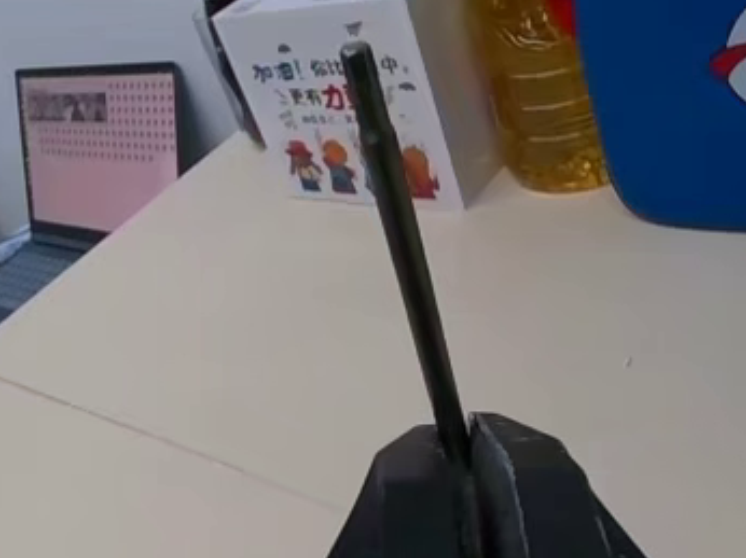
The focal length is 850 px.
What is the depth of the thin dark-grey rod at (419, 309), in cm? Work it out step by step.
True size ~ 4.4 cm
Opposite edges: (353, 44), (458, 462)
Size in the image = sqrt((458 - 353)**2 + (462 - 44)**2) = 431 px
Distance = focal length * true size / size in the image = 850 * 4.4 / 431 = 8.7 cm
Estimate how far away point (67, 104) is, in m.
1.026
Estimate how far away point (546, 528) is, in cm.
7.2
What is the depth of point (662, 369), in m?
0.399
